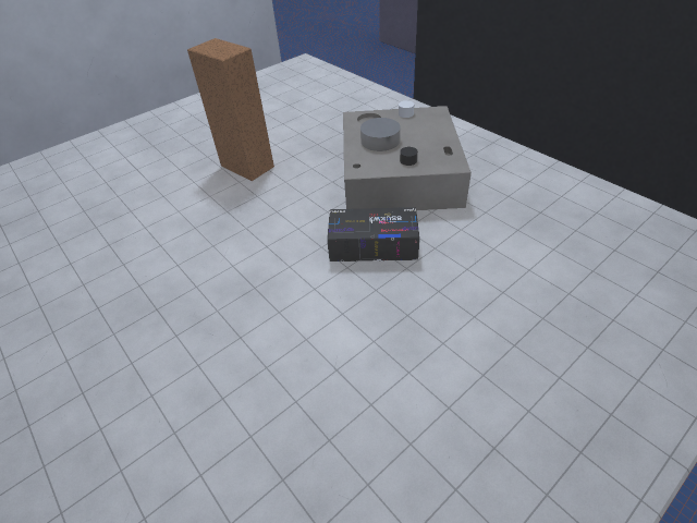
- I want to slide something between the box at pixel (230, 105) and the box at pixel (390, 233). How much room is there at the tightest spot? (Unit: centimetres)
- ~12 cm
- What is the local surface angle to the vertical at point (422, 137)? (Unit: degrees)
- ~90°
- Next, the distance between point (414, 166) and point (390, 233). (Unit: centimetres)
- ~8 cm
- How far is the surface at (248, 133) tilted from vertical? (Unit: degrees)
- ~0°
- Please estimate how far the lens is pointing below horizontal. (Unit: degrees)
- ~45°
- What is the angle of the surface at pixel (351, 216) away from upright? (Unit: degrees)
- ~90°
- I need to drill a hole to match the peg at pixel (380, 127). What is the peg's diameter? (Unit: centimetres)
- ~4 cm
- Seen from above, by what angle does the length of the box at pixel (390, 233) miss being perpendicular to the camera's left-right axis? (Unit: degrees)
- ~85°
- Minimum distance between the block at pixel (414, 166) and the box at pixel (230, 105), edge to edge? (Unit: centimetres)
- ~8 cm
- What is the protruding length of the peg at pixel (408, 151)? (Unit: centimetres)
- ~1 cm
